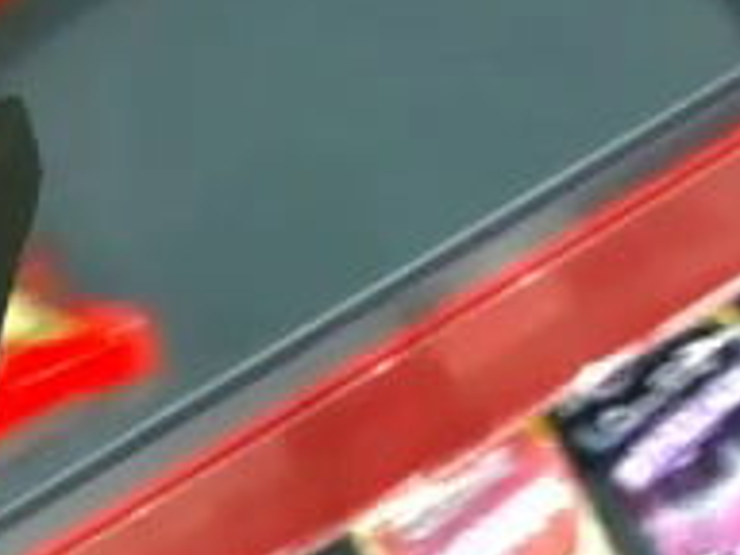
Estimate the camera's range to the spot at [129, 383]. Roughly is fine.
30 centimetres
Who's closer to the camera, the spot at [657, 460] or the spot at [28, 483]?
The spot at [28, 483]
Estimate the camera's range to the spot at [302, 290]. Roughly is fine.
30 centimetres
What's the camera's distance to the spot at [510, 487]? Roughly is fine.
66 centimetres
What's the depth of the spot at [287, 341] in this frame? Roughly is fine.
29 centimetres
